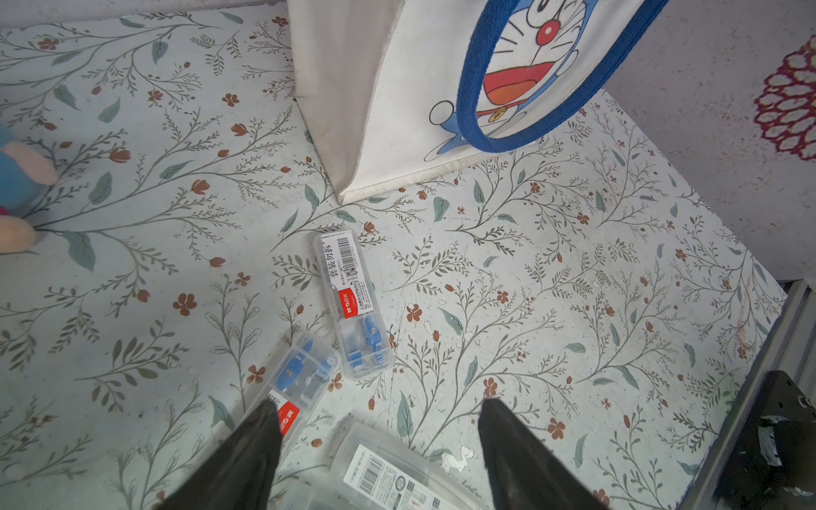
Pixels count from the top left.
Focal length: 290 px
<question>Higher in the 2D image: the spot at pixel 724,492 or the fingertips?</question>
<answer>The fingertips</answer>
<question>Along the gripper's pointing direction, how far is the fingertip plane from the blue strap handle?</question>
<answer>Around 157mm</answer>
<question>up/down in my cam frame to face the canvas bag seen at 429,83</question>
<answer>Up</answer>
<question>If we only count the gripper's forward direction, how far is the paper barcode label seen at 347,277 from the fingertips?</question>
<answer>Around 156mm</answer>
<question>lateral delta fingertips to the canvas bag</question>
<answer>29mm right</answer>
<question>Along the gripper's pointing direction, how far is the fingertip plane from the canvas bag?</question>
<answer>Around 172mm</answer>
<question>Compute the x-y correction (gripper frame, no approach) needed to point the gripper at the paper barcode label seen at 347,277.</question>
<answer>37mm left, then 46mm down</answer>
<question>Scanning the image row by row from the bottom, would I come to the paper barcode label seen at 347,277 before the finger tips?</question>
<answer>No</answer>
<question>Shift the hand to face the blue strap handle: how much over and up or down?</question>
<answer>57mm right, then 92mm up</answer>
